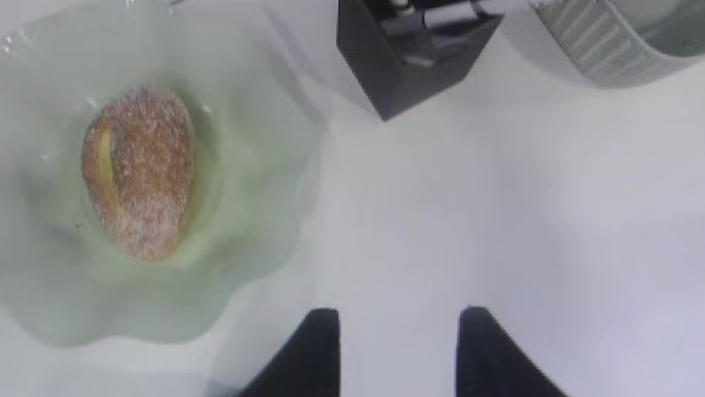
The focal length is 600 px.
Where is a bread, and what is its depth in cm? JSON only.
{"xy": [138, 143], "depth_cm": 35.0}
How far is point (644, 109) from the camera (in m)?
0.46
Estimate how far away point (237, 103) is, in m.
0.41
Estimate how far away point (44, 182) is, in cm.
40.0
